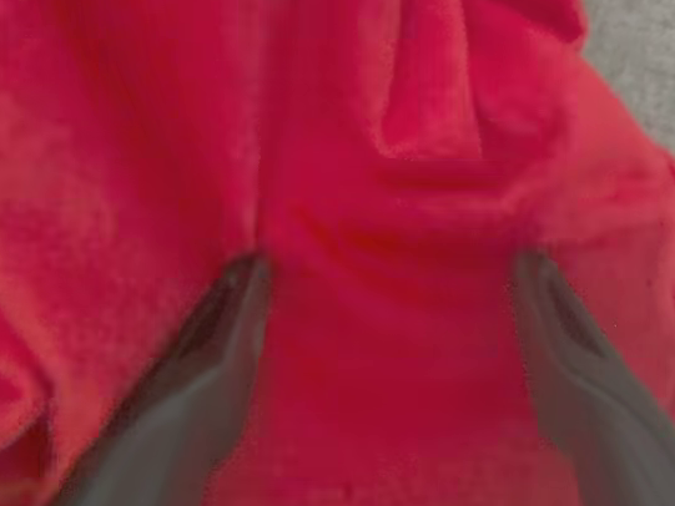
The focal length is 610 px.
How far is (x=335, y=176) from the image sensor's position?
106mm

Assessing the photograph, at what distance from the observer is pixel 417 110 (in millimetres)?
100

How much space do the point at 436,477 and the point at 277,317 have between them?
1.59 inches

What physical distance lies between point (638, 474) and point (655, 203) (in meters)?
0.055

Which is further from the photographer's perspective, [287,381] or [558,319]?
[287,381]

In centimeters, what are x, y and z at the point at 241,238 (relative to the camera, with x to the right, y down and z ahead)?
(-1.7, -0.3, 11.1)

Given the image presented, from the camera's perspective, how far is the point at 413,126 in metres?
0.100

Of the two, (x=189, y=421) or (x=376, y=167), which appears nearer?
(x=189, y=421)

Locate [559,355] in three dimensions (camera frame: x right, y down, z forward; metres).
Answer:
(0.030, 0.014, 0.079)

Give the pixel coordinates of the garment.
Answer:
[144, 72]

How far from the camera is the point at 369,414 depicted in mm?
112

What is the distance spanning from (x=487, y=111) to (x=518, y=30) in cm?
1.5

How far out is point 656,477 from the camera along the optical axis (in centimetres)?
6.2

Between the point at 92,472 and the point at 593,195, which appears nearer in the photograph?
the point at 92,472

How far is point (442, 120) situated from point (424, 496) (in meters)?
0.066

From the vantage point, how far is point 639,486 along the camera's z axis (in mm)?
62

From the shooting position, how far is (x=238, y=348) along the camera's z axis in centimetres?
8.7

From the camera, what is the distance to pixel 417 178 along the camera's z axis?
10.4 centimetres
